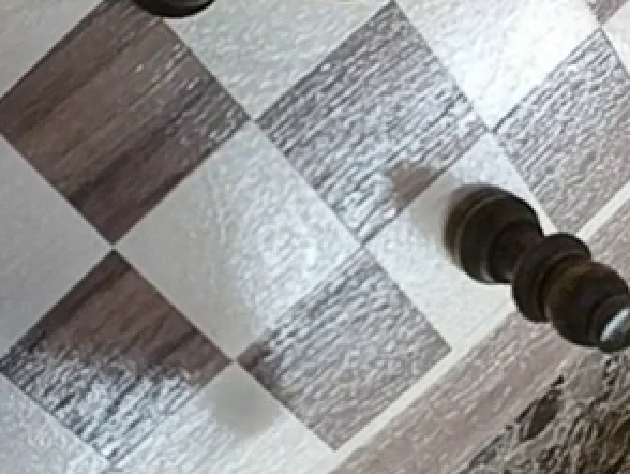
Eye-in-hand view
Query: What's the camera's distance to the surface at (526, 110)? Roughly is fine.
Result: I'd estimate 0.13 m.
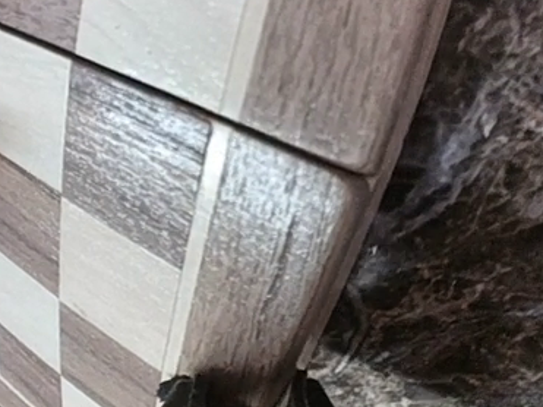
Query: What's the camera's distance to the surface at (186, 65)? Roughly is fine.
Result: I'd estimate 0.07 m.
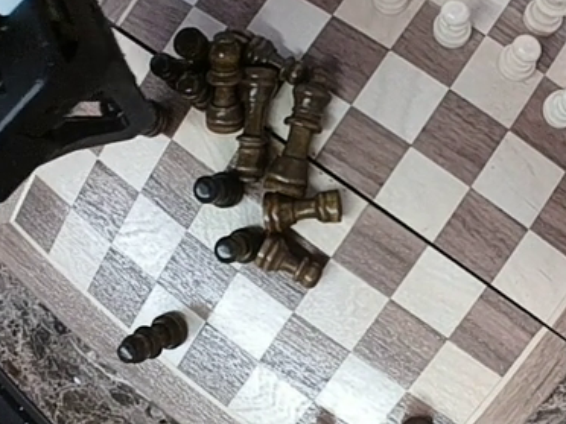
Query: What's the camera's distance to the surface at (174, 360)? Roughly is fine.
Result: I'd estimate 0.24 m.
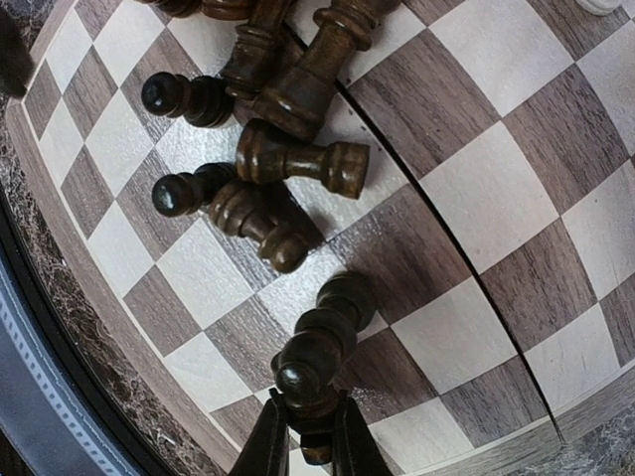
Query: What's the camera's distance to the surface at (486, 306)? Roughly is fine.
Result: I'd estimate 0.09 m.
